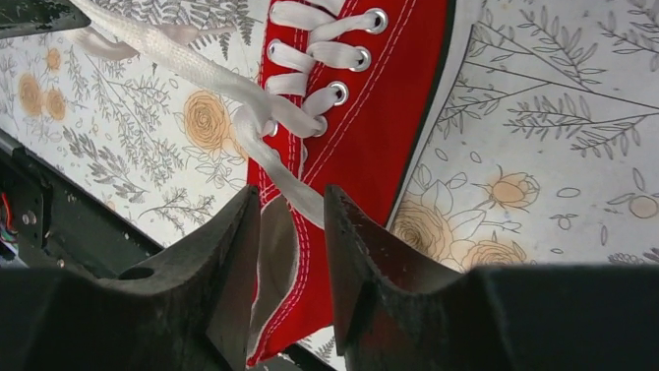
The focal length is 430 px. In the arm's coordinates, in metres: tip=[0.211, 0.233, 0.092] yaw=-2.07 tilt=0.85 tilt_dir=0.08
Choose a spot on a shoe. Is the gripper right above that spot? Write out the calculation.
Shoe: at (364, 56)
Going straight down, the gripper lands at: (300, 187)
Offset right in the picture ≈ 0.010 m
Offset up in the picture ≈ 0.046 m
Picture right, in the arm's axes = (cos(yaw), sin(yaw)) = (cos(-2.07), sin(-2.07)) = (-0.479, -0.878)
Picture up, in the arm's axes = (-sin(yaw), cos(yaw)) = (0.878, -0.479)
Move = offset right × picture right + offset up × picture up = 0.010 × (-0.479, -0.878) + 0.046 × (0.878, -0.479) = (0.036, -0.031) m
Target = tip + move = (0.211, 0.233) + (0.036, -0.031) = (0.247, 0.202) m
Length of the move = √(0.036² + (-0.031)²) = 0.048 m
Lined up (within 0.02 m)? 0.048 ≥ 0.02, so no
